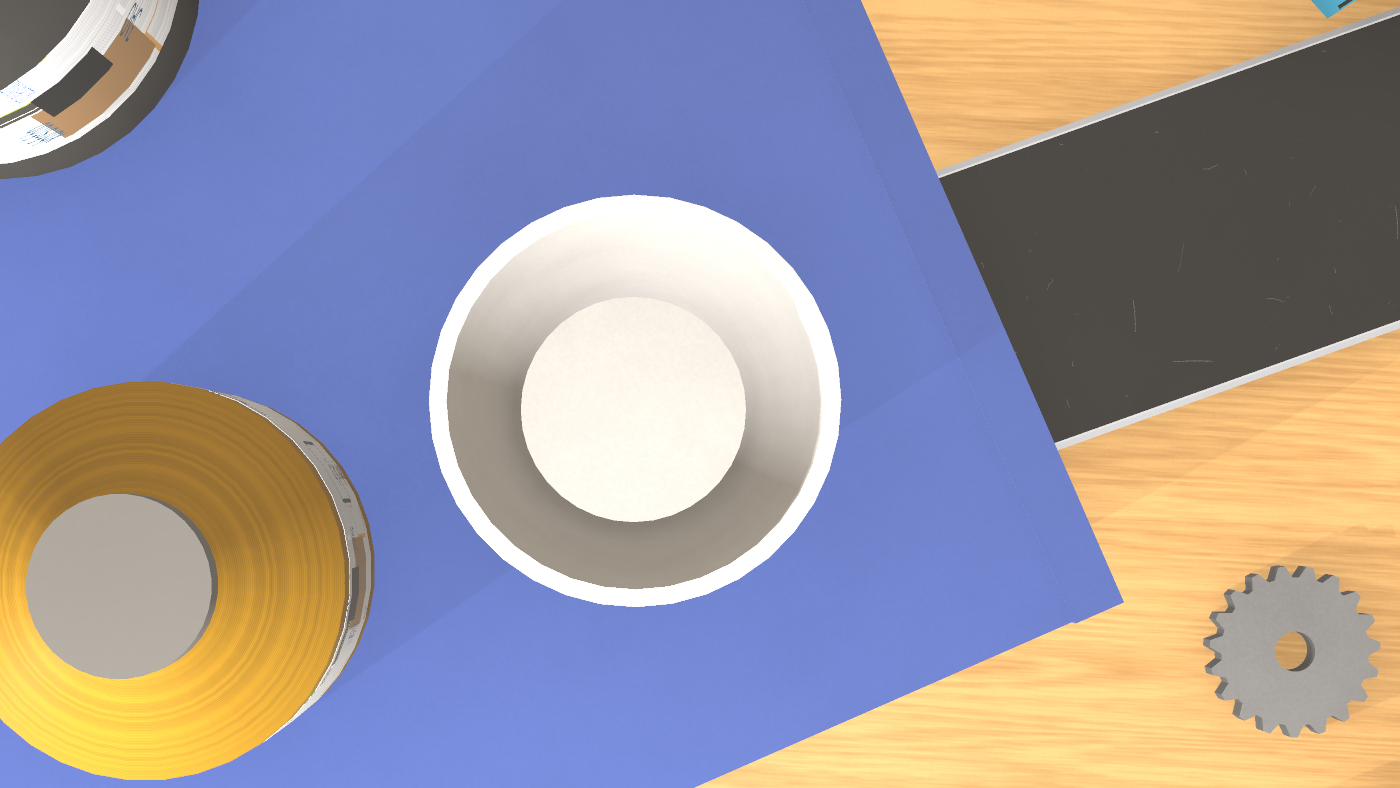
Input: How far off is point (927, 529) from whoever took this picture (cm)? A rough figure will do. Digits only.
Output: 93
Input: From the camera, how far is the gear near (1322, 665) (cm)? A rough figure will do. Digits only.
Output: 121
Input: Is the cup near (635, 400) more distant from the camera than 40 centimetres? True or false?
Output: True
Input: The bottle near (172, 578) further away than point (1265, 197)? True or false?
Output: False
